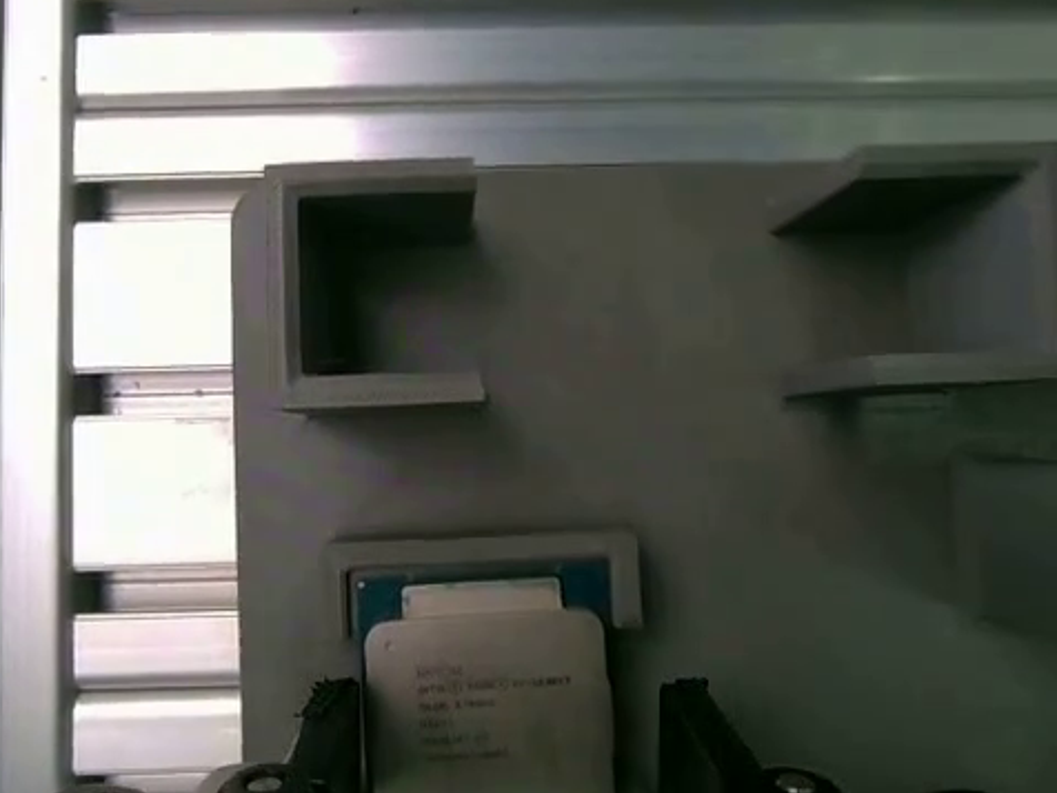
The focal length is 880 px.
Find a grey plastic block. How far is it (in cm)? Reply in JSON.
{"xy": [935, 247], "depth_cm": 16.4}
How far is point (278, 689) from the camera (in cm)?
16.9
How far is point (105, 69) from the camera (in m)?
0.184
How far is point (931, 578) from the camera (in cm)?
17.3
